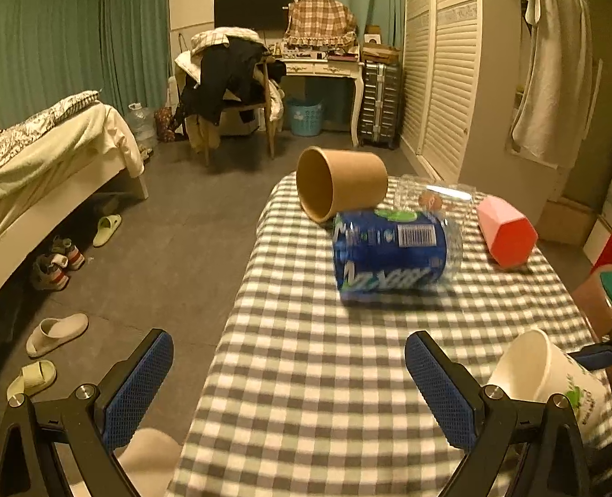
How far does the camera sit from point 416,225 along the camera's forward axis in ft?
0.723

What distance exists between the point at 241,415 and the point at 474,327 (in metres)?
0.204

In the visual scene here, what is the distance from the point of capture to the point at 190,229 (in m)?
1.191

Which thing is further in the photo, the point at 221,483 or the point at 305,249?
the point at 305,249

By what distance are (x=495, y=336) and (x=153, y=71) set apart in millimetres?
3392

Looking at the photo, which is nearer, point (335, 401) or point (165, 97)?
point (335, 401)

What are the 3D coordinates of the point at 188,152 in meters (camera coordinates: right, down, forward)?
(-0.939, -0.780, 2.035)

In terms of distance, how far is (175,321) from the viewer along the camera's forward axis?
80.3 centimetres

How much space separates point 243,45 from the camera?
46.78 inches

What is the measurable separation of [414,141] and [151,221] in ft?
5.948

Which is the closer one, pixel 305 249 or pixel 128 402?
pixel 128 402

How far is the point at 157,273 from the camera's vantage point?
961 millimetres

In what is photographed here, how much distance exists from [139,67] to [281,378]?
3.445 meters

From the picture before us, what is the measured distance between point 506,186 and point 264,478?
1.443 metres

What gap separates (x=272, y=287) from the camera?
0.814ft

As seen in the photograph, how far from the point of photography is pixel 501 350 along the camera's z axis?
19.0 centimetres

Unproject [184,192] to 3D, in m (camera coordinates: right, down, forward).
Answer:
(-0.693, -0.325, 1.481)

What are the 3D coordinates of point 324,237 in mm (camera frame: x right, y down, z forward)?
(21, -12, 312)

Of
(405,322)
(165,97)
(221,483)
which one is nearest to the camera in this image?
(221,483)

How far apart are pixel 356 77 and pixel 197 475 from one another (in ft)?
7.469

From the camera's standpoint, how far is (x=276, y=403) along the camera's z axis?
0.164 meters

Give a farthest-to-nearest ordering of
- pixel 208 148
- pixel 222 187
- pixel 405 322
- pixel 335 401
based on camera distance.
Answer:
pixel 208 148 → pixel 222 187 → pixel 405 322 → pixel 335 401

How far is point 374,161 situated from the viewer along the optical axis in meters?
0.324
